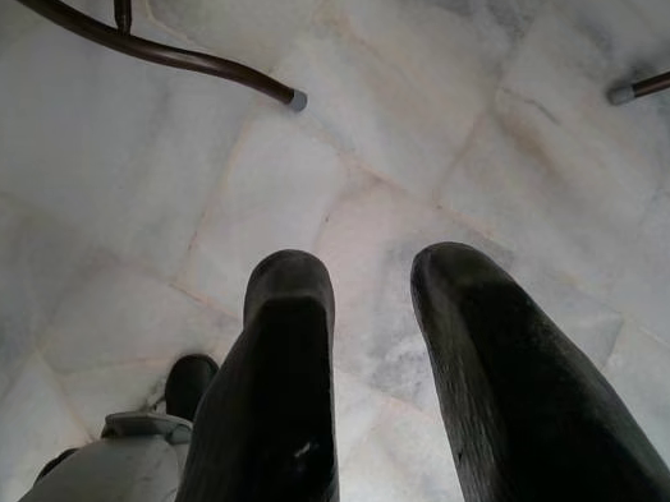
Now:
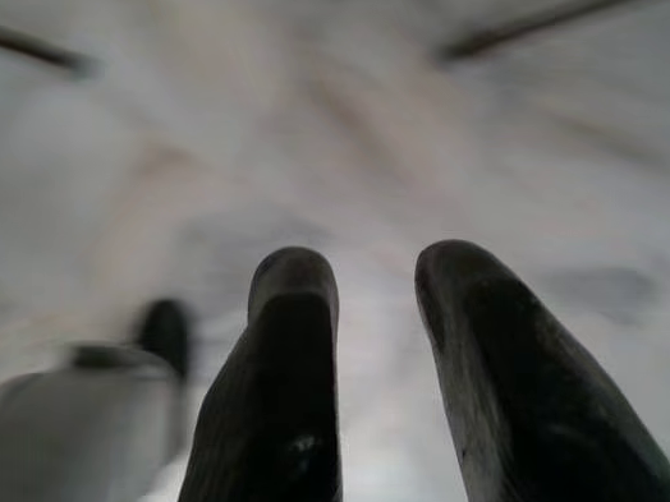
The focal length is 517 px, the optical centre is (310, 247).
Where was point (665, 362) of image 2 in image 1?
out of view
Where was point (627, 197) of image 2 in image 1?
out of view
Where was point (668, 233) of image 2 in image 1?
out of view
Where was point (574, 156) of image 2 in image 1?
out of view
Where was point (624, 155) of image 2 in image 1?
out of view
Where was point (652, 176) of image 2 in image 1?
out of view
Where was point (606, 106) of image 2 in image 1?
out of view
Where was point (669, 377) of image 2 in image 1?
out of view
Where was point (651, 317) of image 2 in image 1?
out of view
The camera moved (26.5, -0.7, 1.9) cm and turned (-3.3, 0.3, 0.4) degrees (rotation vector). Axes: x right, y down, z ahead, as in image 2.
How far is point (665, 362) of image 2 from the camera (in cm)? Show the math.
In image 1: out of view, so can't triangulate
Depth ≈ 78.4 cm
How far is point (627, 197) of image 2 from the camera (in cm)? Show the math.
In image 1: out of view, so can't triangulate
Depth ≈ 79.3 cm
